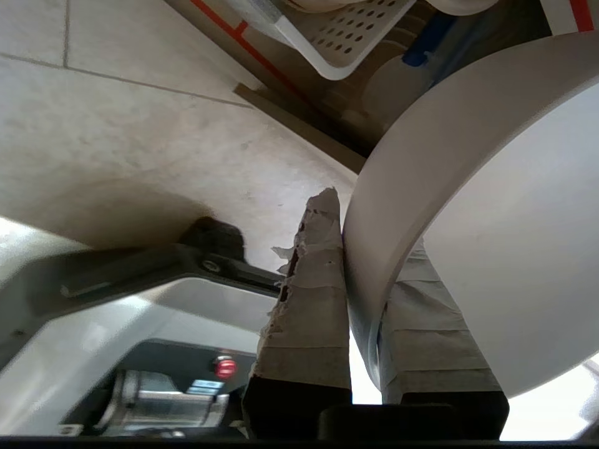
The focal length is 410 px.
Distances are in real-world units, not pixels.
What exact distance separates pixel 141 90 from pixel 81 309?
31.0 centimetres

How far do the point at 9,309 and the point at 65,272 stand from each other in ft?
0.24

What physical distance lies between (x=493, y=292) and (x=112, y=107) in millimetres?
564

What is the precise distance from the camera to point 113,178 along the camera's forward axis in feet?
1.99

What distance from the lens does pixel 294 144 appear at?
72.6 cm

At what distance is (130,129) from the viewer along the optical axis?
58.8cm

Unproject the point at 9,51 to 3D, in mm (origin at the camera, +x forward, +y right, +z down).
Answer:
(488, -337, -202)

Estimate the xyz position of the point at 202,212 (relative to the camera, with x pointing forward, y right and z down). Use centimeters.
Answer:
(70.0, -16.4, -2.1)

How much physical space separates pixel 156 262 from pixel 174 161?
22.1 centimetres

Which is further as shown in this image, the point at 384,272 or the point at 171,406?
the point at 171,406

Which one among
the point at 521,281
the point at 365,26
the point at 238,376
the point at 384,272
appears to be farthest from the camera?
the point at 238,376

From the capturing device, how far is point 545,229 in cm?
13.4

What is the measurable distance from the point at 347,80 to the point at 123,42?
295 millimetres

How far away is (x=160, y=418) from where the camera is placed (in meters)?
0.58

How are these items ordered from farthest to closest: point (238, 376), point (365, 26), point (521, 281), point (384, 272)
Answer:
point (238, 376), point (365, 26), point (521, 281), point (384, 272)

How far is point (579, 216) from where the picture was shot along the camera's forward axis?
12.9cm

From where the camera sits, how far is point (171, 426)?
0.59m

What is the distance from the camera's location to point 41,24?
48.8 cm

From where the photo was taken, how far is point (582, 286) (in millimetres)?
133

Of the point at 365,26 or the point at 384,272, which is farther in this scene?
the point at 365,26

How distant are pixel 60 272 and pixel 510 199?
0.55 meters

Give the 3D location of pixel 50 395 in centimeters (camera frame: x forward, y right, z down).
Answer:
(44.1, -26.7, 18.4)
